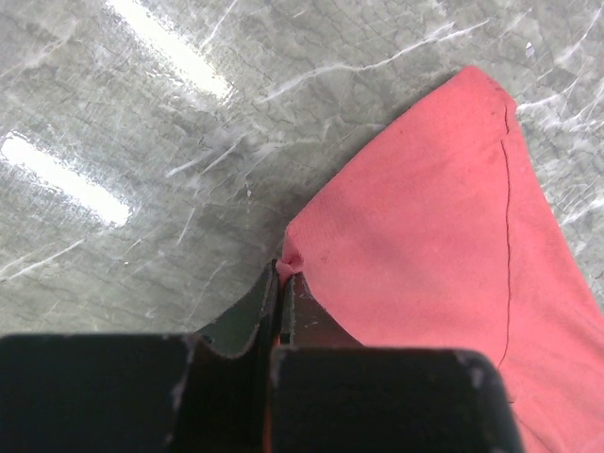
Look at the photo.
- How much is the distance from the point at (126,113) to the point at (205,191)? I need it in centimeters. Answer in a sentence.
- distance from the point at (126,113) to the point at (205,191) is roughly 4.7 cm
- How far are the point at (310,37) and the point at (136,68) from each other? I need it in centimeters. Answer in a sentence.
- The point at (310,37) and the point at (136,68) are 7.9 cm apart.
- Give the depth of the point at (205,191) relative to the camera. I need it in centimeters. Answer in a sentence.
- Looking through the camera, the point at (205,191) is about 17.8 cm away.
- Distance of the point at (524,383) from the lens? I need it in centimeters. Answer in a sentence.
- In camera coordinates, the point at (524,383) has a depth of 26.6 cm.
- I'd like the distance from the camera to the point at (257,108). I need it in centimeters. Answer in a sentence.
- The point at (257,108) is at a depth of 17.4 cm.
- Need the closer of the point at (423,108) and the point at (136,68) to the camera. Answer in a sentence.
- Of the point at (423,108) and the point at (136,68), the shallower in depth is the point at (136,68).
- How far does the point at (310,37) lie from the point of view of this shot? I need it in centimeters. Answer in a sentence.
- In camera coordinates, the point at (310,37) has a depth of 17.2 cm.
